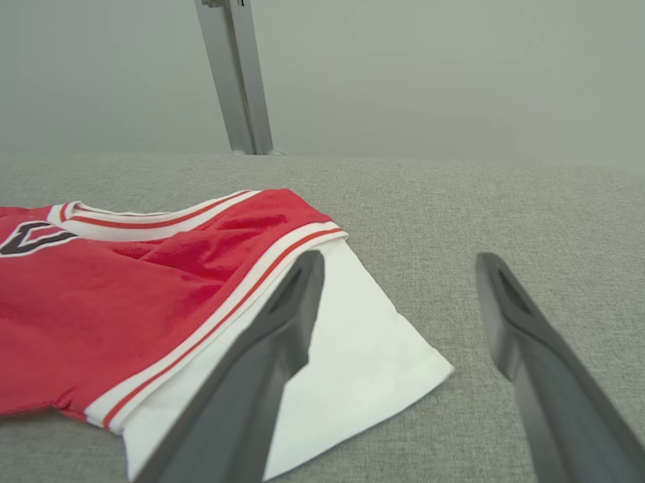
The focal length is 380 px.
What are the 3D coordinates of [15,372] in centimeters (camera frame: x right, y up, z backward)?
(-13.3, -5.7, -18.6)

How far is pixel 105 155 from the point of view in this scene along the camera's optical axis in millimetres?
423

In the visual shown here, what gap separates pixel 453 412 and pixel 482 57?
57.6 cm

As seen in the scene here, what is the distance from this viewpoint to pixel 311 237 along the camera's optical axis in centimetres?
23.9

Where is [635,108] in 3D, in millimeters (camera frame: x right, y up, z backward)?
(538, 231, -576)

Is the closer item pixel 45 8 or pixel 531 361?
pixel 531 361

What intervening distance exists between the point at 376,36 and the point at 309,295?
0.584m

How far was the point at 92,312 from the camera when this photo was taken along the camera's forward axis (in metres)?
0.204

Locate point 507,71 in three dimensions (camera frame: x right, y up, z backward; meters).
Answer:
(0.295, 0.275, -0.571)

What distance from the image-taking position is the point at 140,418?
0.172 m

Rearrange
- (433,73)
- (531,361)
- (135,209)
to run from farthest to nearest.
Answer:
(433,73), (135,209), (531,361)

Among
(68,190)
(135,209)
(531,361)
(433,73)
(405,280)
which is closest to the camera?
(531,361)

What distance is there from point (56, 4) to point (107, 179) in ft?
1.404

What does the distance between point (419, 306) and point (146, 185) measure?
0.847ft

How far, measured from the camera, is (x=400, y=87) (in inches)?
24.04

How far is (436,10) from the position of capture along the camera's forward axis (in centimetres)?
53.7

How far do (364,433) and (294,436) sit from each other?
0.029 meters

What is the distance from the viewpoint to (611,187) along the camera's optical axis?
1.049 feet

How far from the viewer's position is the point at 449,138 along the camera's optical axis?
65.0cm

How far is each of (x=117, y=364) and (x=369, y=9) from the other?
0.560 meters

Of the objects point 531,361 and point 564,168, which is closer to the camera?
point 531,361

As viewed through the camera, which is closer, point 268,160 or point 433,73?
point 268,160

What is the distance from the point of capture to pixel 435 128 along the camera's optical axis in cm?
64.3
